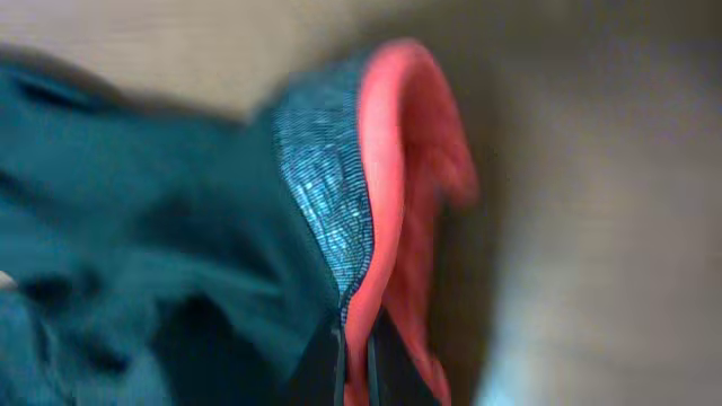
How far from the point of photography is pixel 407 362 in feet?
0.214

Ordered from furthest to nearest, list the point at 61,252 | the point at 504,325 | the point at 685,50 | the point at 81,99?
the point at 61,252, the point at 81,99, the point at 504,325, the point at 685,50

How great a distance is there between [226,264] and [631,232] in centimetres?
20.2

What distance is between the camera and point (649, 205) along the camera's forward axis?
146 millimetres

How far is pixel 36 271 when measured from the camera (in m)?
0.289

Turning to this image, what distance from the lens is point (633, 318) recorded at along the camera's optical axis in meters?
0.157

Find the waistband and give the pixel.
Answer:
(388,147)

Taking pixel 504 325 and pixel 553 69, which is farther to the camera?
pixel 504 325

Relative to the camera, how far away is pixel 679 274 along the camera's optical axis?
0.148 meters

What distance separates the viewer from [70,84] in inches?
9.33

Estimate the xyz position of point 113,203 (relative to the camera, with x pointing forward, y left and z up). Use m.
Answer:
(0.249, 0.168, -0.002)

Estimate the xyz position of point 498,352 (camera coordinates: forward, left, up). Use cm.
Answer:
(18.0, -6.9, -7.5)

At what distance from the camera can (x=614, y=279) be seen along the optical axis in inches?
6.15

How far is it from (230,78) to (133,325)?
0.195 meters

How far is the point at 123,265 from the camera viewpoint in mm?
249

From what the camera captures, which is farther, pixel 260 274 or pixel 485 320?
pixel 260 274

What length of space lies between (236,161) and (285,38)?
7.1cm

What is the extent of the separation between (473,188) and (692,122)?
0.083m
